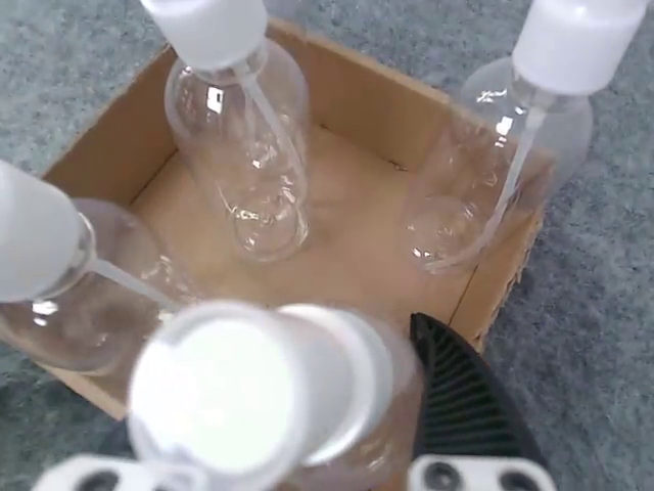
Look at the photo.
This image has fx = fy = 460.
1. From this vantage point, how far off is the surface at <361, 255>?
25.8 cm
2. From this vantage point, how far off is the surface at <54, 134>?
27.4 cm
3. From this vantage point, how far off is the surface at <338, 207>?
26.9 cm
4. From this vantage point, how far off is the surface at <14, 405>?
19.1 cm
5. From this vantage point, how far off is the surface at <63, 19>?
31.7 cm
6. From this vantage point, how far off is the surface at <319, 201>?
27.0 cm
